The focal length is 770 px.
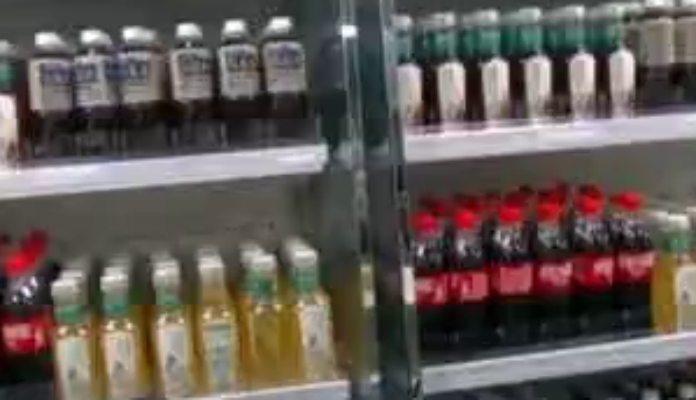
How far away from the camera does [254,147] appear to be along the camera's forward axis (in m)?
1.193

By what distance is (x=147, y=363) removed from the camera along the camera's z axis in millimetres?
1137

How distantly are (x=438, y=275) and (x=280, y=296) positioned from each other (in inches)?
9.95

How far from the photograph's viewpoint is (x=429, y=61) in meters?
1.279

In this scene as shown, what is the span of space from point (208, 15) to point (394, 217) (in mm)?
577

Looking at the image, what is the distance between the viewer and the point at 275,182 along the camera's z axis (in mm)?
1436

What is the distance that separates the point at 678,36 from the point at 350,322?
751 mm

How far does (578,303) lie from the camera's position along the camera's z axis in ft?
4.255

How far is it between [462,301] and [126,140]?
1.926 ft

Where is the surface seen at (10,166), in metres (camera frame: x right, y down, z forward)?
(-0.508, -0.051, 1.113)

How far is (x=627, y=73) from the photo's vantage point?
1334mm

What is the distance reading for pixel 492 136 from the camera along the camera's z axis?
124.4 centimetres

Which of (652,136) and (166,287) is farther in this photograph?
(652,136)

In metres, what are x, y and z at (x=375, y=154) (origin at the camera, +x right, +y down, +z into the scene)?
(0.036, -0.063, 1.100)

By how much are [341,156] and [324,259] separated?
0.203 metres

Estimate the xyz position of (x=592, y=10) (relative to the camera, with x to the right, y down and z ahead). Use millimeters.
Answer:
(406, -318, 1339)

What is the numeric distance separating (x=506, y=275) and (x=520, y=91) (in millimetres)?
307

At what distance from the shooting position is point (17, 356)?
1090 mm

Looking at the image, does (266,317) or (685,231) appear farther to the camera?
(685,231)

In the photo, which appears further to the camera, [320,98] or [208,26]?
[208,26]

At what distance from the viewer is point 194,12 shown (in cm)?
139.6
